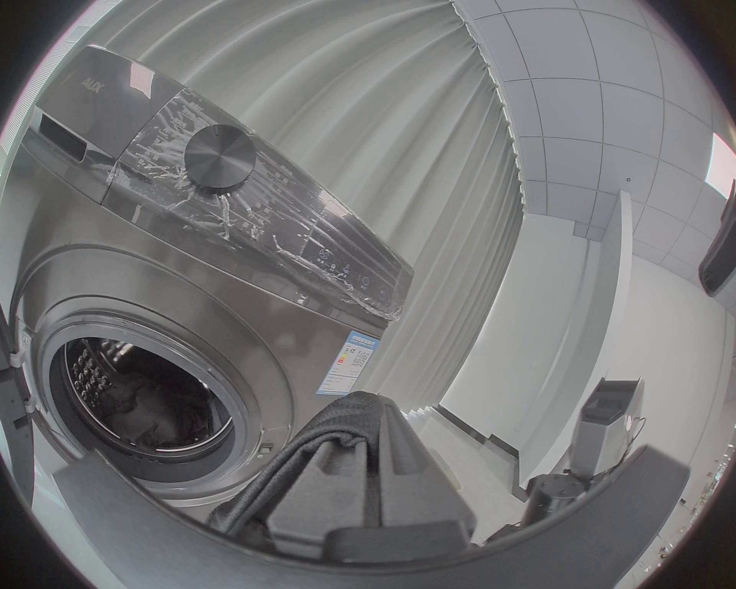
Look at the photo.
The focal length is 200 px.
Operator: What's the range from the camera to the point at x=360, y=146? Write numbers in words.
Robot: six hundred thirty-one millimetres
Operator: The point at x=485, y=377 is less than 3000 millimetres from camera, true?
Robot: yes
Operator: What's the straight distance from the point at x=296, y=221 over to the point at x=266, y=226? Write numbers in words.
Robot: thirty millimetres
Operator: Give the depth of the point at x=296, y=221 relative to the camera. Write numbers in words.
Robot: one hundred seventy-nine millimetres
